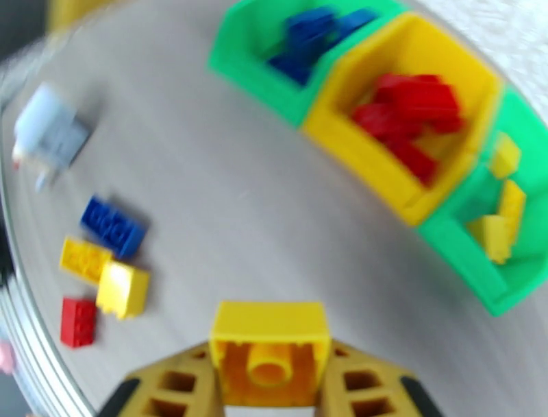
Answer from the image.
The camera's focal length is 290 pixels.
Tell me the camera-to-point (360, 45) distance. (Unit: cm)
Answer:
Approximately 18.9 cm.
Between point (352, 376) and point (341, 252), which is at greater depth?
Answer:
I think point (341, 252).
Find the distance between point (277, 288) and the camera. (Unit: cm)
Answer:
Roughly 22.4 cm.
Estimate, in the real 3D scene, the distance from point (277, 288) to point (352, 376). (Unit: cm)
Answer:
The distance is about 15.7 cm.
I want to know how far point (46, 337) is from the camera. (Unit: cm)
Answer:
About 21.7 cm from the camera.
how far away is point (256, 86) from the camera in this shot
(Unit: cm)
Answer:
The depth is 23.4 cm.
